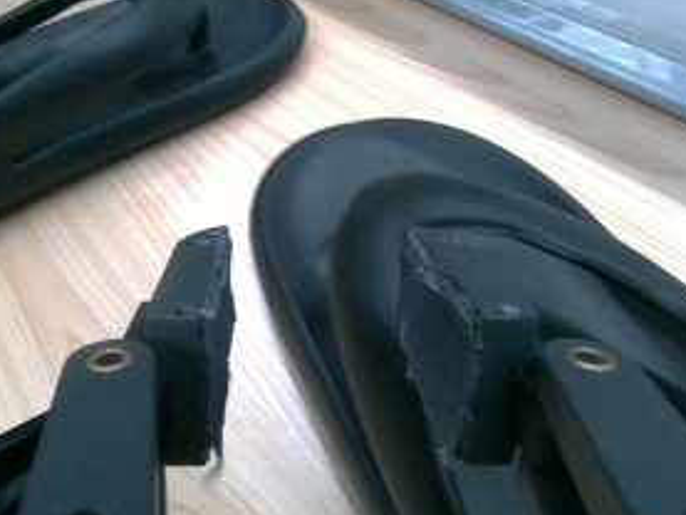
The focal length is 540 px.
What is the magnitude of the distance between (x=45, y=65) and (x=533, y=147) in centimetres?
20.4

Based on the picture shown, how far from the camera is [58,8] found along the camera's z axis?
0.768ft

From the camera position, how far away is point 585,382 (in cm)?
6.9

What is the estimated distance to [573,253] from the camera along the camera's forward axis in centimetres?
14.8

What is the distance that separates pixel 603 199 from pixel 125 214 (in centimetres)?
19.6

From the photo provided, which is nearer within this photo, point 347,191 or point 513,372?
point 513,372

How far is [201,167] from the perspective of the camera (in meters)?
0.243

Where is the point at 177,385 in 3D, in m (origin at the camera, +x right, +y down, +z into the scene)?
(-0.023, 0.018, 0.074)

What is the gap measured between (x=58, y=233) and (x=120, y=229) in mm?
29

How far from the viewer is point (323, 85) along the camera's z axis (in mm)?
269

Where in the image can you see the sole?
[442,179]

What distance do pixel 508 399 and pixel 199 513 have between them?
0.403 ft

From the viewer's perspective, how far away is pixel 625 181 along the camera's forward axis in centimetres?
22.6

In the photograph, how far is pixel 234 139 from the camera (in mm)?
252

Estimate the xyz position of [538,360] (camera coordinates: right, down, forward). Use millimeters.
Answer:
(25, 13, 75)

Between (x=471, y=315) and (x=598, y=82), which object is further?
(x=598, y=82)

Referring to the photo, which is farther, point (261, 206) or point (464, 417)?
point (261, 206)

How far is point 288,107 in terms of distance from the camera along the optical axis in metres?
0.262
